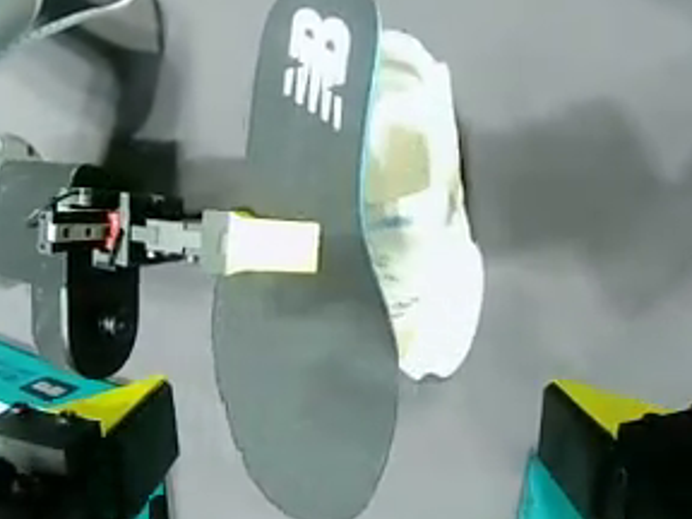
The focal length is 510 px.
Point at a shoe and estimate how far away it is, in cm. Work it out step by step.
Location: (428, 265)
Edge pixels: (384, 32), (447, 375)
Apparent size = √((447 - 384)² + (375 - 32)²) = 349 px
Actual size ≈ 27.6 cm
Depth = focal length × actual size / apparent size = 510 × 27.6 / 349 = 40.3 cm
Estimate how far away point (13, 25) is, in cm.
26.5
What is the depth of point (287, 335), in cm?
22.1
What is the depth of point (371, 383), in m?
0.214
